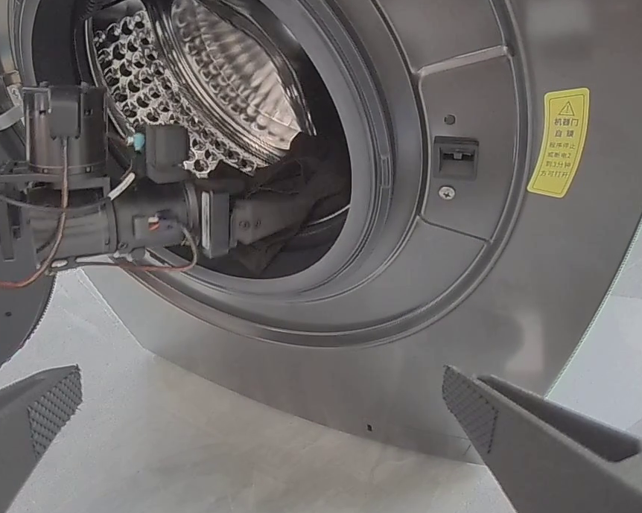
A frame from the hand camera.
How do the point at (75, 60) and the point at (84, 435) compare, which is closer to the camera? point at (75, 60)
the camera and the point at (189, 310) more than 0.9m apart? No.
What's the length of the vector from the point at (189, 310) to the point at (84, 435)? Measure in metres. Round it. 0.39
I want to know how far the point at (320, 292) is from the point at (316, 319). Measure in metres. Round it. 0.04
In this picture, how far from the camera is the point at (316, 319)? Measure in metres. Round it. 0.35
